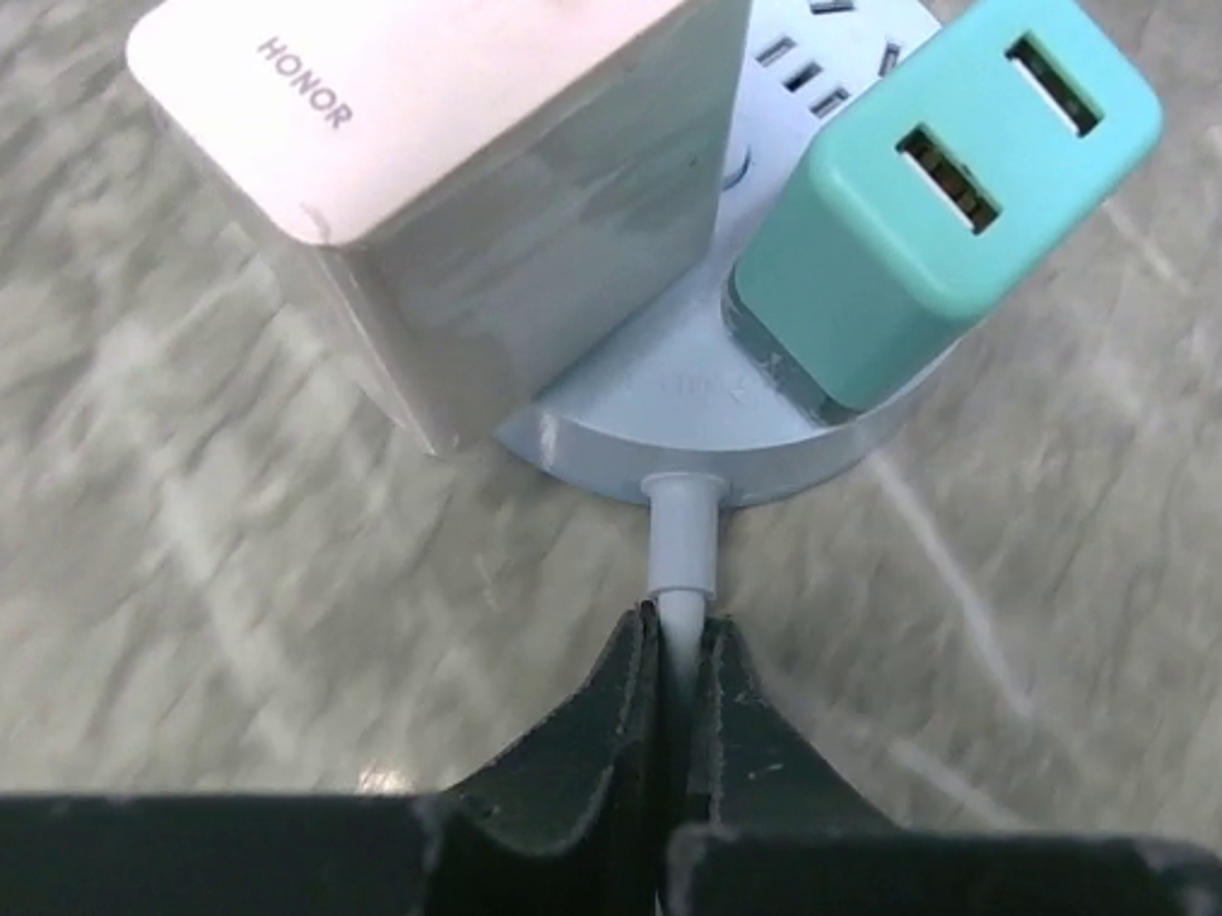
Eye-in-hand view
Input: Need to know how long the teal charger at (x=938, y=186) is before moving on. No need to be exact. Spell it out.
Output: six centimetres
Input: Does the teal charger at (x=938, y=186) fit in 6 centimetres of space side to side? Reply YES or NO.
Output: YES
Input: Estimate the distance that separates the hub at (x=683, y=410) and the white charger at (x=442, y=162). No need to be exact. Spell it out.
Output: six centimetres
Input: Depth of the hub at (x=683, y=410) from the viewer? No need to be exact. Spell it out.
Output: fourteen centimetres
